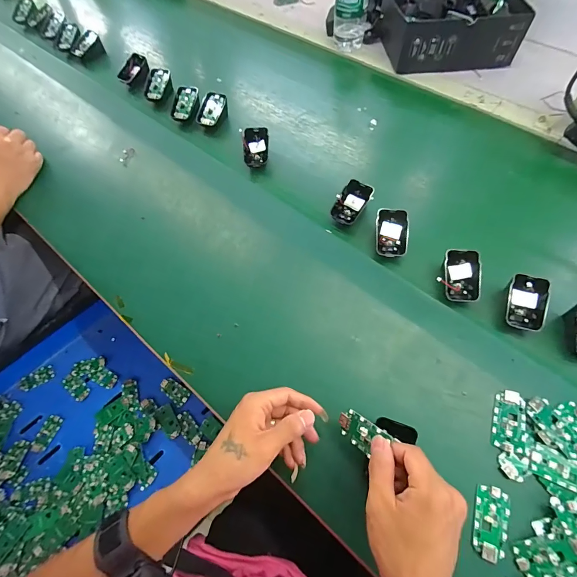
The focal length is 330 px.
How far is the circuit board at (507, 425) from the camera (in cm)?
36.4
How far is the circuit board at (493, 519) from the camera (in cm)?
33.0
